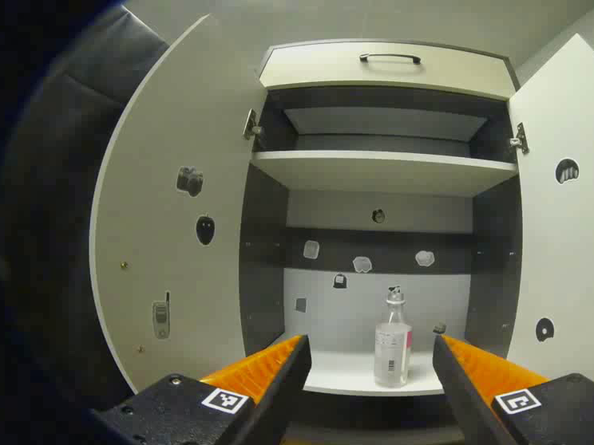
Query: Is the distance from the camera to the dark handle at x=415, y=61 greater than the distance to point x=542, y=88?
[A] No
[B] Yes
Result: B
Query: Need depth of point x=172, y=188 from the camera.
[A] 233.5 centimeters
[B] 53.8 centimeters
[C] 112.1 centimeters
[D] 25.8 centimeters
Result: D
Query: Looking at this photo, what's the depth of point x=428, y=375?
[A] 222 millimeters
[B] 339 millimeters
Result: B
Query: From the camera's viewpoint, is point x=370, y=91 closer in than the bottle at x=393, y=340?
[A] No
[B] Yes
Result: A
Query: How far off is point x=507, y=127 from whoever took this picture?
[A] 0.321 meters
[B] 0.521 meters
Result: A
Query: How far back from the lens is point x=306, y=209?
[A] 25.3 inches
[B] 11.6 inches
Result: A
